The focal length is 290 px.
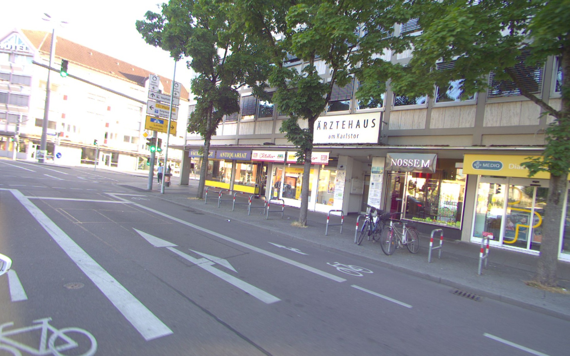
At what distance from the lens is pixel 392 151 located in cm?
1125

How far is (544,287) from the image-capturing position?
6.09m

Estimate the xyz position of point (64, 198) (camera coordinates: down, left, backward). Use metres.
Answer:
(0.44, 8.00, -10.55)

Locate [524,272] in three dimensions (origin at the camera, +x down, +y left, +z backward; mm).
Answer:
(2115, -6076, -7462)

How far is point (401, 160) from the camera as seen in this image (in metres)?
11.1

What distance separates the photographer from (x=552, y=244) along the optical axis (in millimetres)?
6147

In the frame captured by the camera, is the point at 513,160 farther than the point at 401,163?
No

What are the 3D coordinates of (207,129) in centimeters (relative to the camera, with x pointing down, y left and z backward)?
(-289, 420, -1553)

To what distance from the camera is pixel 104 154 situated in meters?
55.3

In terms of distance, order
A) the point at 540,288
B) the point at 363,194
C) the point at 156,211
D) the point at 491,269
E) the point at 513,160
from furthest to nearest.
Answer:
the point at 363,194 > the point at 156,211 > the point at 513,160 > the point at 491,269 > the point at 540,288

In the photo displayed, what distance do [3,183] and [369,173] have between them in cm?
1731

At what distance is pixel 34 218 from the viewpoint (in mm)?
6844

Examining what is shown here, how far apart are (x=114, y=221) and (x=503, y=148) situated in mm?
11290

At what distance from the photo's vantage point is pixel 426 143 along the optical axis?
12.2 m

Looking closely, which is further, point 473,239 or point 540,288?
point 473,239

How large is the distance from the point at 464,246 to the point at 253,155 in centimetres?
1116

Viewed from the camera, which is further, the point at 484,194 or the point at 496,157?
the point at 484,194

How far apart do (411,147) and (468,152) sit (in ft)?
5.86

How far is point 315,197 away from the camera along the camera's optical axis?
1572 centimetres

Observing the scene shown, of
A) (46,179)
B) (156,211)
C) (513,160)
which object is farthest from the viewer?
(46,179)

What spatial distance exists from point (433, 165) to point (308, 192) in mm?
4564

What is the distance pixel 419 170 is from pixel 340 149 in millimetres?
3390

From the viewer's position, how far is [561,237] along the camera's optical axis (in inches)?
241
